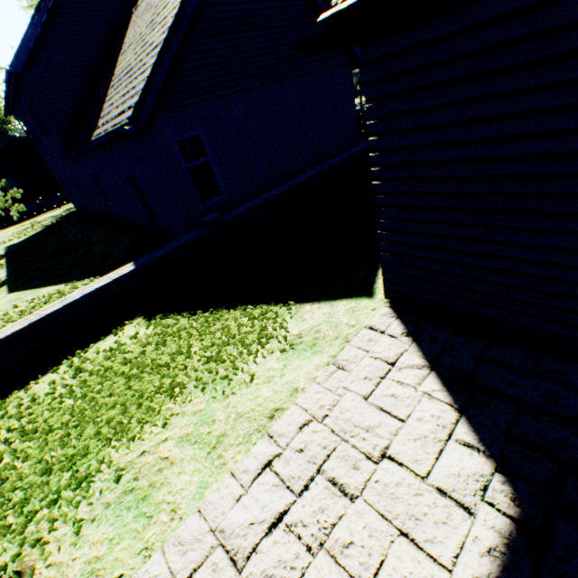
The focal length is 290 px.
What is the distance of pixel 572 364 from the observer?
9.73 ft

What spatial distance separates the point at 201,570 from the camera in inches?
92.7

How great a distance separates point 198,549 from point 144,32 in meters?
13.2

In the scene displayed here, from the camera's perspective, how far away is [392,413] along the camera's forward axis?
3.03 m

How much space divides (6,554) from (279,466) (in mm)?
2811

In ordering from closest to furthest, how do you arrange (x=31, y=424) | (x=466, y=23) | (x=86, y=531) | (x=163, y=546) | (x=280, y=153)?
(x=466, y=23), (x=163, y=546), (x=86, y=531), (x=31, y=424), (x=280, y=153)

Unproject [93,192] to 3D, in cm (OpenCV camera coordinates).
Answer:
(-1034, -509, 1529)

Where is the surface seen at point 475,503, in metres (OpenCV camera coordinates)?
(1.46, 1.68, 2.26)

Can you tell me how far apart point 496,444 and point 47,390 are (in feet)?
20.7

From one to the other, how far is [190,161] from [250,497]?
14.1m

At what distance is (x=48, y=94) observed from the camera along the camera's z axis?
13.3 m

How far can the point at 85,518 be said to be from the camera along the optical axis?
293 cm

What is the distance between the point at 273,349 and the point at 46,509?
303cm

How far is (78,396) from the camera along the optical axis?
4418 mm

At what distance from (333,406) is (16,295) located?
11.2 meters

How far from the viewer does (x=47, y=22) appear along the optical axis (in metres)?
12.8

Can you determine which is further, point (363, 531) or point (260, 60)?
point (260, 60)

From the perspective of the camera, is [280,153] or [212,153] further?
[280,153]

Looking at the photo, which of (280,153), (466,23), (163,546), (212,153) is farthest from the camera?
(280,153)

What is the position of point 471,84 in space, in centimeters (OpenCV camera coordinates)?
(156, -174, 246)

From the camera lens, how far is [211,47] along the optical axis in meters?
8.30

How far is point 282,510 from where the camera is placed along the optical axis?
2.55 m
